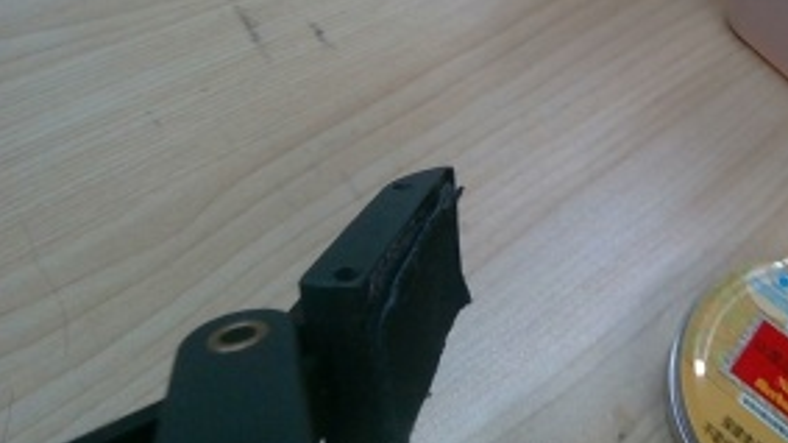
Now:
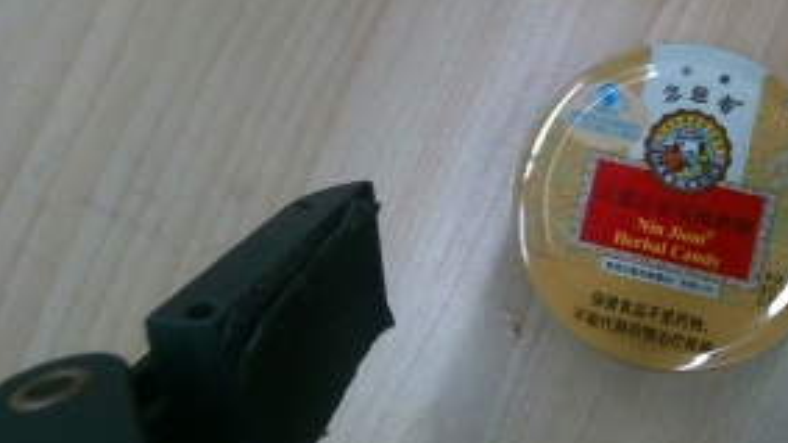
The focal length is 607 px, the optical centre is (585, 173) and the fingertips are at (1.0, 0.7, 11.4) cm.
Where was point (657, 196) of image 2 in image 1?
out of view
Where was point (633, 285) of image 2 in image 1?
[759, 426]
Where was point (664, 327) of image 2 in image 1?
out of view
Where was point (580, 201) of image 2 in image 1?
[740, 343]
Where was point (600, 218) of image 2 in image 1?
[751, 362]
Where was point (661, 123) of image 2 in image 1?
out of view
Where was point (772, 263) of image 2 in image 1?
out of view
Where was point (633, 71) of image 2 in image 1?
out of view
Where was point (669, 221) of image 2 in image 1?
out of view
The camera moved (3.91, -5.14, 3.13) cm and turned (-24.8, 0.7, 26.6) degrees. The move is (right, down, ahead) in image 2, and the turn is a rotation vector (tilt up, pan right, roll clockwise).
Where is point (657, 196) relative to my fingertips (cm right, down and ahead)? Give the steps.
Match in image 1: out of view, so can't triangulate
Estimated depth ≈ 12.6 cm
Right of the camera = (x - centre x) * depth / focal length = (657 - 585) * 12.6 / 607 = 1.5 cm
Down from the camera = (y - centre y) * depth / focal length = (196 - 173) * 12.6 / 607 = 0.5 cm
From the fingertips = (right, down, depth) - fingertips = (1.5, 0.5, 12.6) - (1.0, 0.7, 11.4) = (0.5, -0.2, 1.2) cm
Is that point where the fingertips would close? maybe
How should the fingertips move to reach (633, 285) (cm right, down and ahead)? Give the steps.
Match in image 1: (759, 426)
Lens distortion: small
Without the rotation = (759, 426) rotated by (24.8, -0.7, -26.6) degrees = (774, 63)
Parallax in y = 63 - 285 = -222 px
Pixels from centre = 63 - 173 = -110 px
Depth = (focal length * move down - pixels from centre * move ahead) / parallax = (607 * (-5.14) - (-110) * 3.13) / (-222) = (-3119.98 - (-344.3)) / (-222) = -2775.68 / (-222) = 12.5 cm
Right of the camera = (x - centre x) * depth / focal length = (633 - 585) * 12.5 / 607 = 1.0 cm
Down from the camera = (y - centre y) * depth / focal length = (285 - 173) * 12.5 / 607 = 2.3 cm
From the fingertips = (right, down, depth) - fingertips = (1.0, 2.3, 12.5) - (1.0, 0.7, 11.4) = (0.0, 1.6, 1.1) cm
Is that point where the fingertips would close? no
